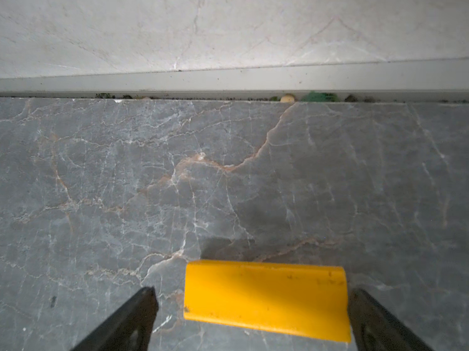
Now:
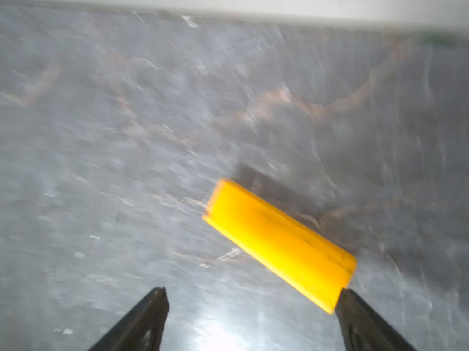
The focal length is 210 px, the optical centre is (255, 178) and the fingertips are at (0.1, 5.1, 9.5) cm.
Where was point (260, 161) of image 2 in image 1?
[187, 222]
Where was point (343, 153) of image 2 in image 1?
[254, 204]
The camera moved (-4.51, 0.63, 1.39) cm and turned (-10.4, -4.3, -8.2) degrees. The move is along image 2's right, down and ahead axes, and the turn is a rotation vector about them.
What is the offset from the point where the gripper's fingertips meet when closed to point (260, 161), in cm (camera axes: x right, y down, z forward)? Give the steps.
Match in image 1: (187, 222)
Lens distortion: small
With the camera's turn undone = (187, 222) rotated by (10.4, 4.3, 8.2) degrees = (202, 174)
Shift in x = 202 − 260 = -58 px
Pixels from centre = 202 − 255 = -53 px
Depth = (focal length × move right − pixels from centre × move ahead) / shift = (210 × (-4.51) − (-53) × 1.39) / (-58) = (-947.1 − (-73.67)) / (-58) = -873.43 / (-58) = 15.1 cm
Right of the camera = (x − centre x) × depth / focal length = (260 − 255) × 15.1 / 210 = 0.4 cm
Down from the camera = (y − centre y) × depth / focal length = (161 − 178) × 15.1 / 210 = -1.2 cm
From the fingertips = (right, down, depth) − fingertips = (0.4, -1.2, 15.1) − (0.1, 5.1, 9.5) = (0.3, -6.3, 5.6) cm
Would the fingertips close on that exact spot? no
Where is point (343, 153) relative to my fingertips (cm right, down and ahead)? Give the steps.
Match in image 1: (254, 204)
Lens distortion: small
With the camera's turn undone = (254, 204) rotated by (10.4, 4.3, 8.2) degrees = (269, 167)
Shift in x = 269 − 343 = -74 px
Pixels from centre = 269 − 255 = 14 px
Depth = (focal length × move right − pixels from centre × move ahead) / shift = (210 × (-4.51) − 14 × 1.39) / (-74) = (-947.1 − 19.46) / (-74) = -966.56 / (-74) = 13.1 cm
Right of the camera = (x − centre x) × depth / focal length = (343 − 255) × 13.1 / 210 = 5.5 cm
Down from the camera = (y − centre y) × depth / focal length = (153 − 178) × 13.1 / 210 = -1.6 cm
From the fingertips = (right, down, depth) − fingertips = (5.5, -1.6, 13.1) − (0.1, 5.1, 9.5) = (5.4, -6.7, 3.6) cm
Would the fingertips close on that exact spot? no
